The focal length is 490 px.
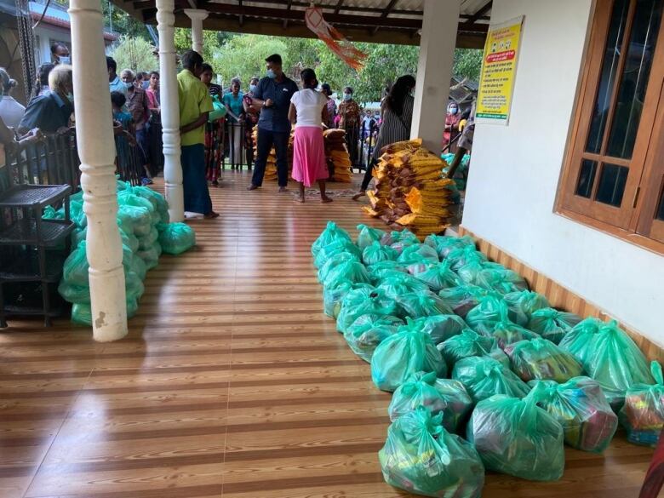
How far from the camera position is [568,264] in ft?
10.8

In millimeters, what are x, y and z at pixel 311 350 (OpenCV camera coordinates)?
(-118, 596, 2908)

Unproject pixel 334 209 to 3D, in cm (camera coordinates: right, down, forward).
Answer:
(3, -52, 651)

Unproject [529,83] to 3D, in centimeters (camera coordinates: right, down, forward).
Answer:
(151, -126, 378)

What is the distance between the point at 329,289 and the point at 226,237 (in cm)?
200

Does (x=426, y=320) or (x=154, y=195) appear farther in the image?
(x=154, y=195)

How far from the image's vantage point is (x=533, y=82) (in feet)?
12.2

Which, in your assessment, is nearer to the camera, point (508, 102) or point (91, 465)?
point (91, 465)

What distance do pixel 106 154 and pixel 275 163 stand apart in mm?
5869

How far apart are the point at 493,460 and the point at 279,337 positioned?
1.47m

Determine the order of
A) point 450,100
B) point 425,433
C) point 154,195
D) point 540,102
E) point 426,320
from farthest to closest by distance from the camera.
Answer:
1. point 450,100
2. point 154,195
3. point 540,102
4. point 426,320
5. point 425,433

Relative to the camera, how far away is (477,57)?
17.5m

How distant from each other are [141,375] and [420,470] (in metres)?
1.50

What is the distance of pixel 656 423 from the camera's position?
219 centimetres

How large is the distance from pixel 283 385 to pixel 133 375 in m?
0.77

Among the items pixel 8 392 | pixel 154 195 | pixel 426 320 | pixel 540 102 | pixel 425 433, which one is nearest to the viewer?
pixel 425 433

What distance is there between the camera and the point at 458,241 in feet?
14.6

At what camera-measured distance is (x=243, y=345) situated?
292 cm

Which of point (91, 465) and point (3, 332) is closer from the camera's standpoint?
point (91, 465)

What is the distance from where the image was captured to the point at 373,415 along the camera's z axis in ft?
7.65

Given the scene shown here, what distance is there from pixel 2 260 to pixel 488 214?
3.66 m

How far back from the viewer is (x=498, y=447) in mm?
1927

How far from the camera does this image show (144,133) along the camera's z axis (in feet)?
24.2
